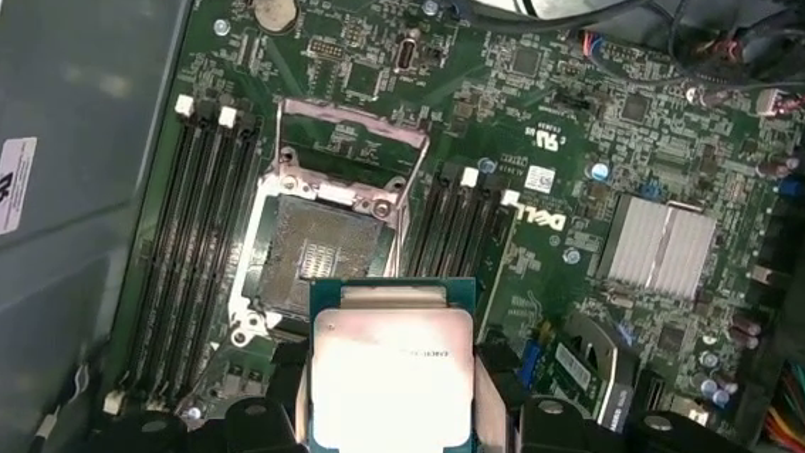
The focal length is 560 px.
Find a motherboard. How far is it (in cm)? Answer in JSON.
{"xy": [605, 203], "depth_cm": 27.9}
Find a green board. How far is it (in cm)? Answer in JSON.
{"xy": [513, 107], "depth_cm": 27.6}
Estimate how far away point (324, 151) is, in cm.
27.6
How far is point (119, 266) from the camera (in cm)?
27.5
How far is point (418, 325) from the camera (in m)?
0.14
